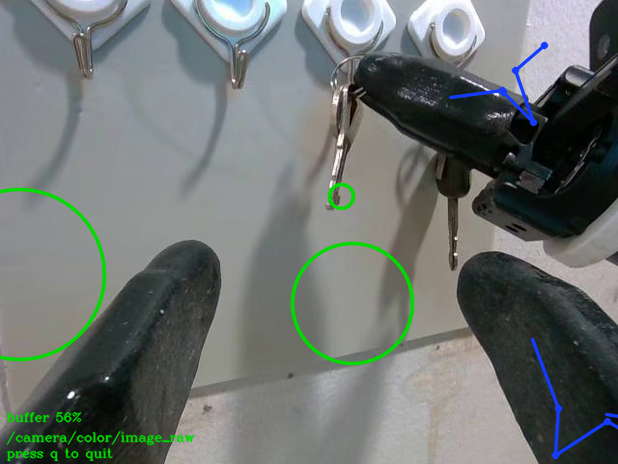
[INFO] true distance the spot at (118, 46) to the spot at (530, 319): 19cm.
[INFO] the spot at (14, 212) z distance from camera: 17cm.
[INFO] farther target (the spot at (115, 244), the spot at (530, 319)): The spot at (115, 244).
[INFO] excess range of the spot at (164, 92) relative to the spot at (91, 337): 12cm.
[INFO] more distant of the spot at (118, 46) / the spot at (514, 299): The spot at (118, 46).
